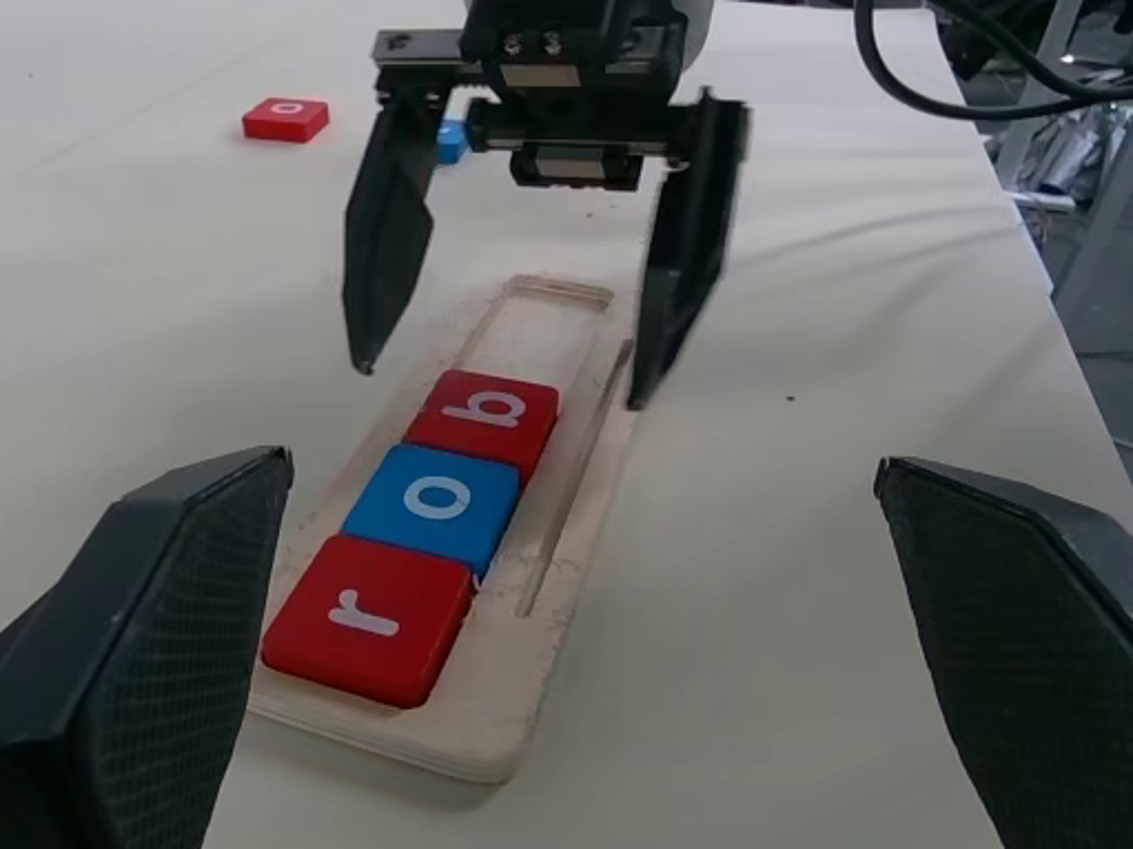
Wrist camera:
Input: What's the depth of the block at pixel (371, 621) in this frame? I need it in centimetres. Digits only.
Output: 17.4
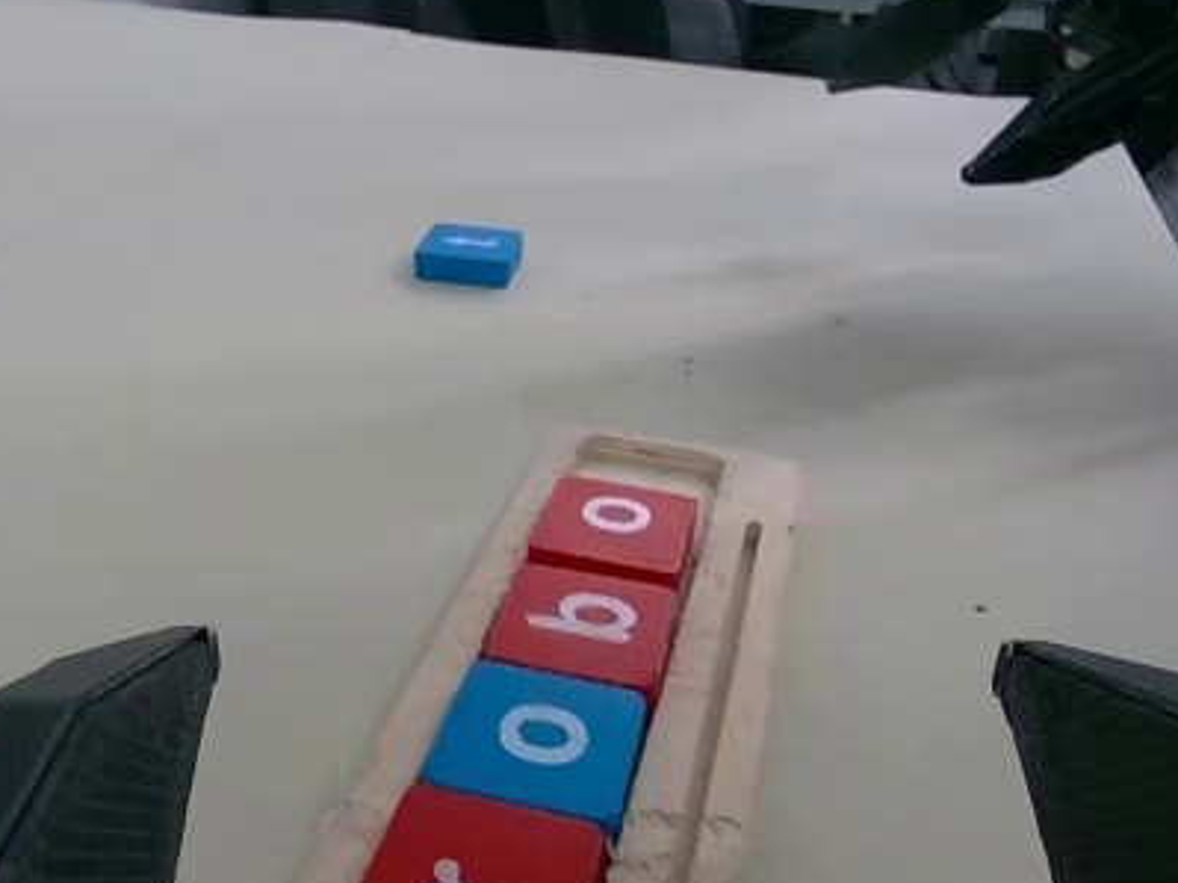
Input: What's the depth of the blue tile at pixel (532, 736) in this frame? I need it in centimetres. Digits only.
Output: 19.9
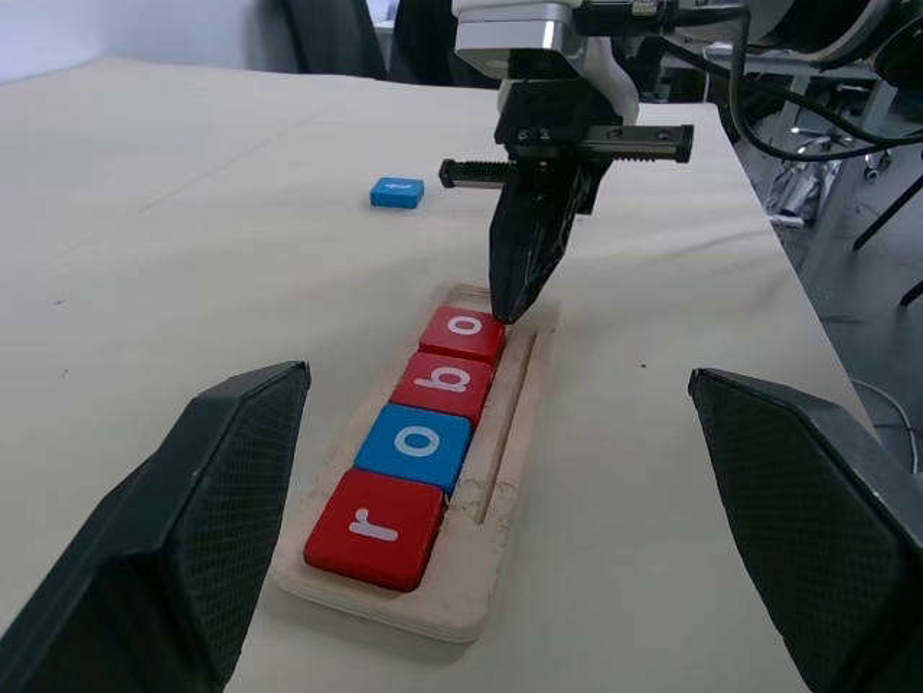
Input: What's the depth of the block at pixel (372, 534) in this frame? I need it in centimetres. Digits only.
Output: 15.1
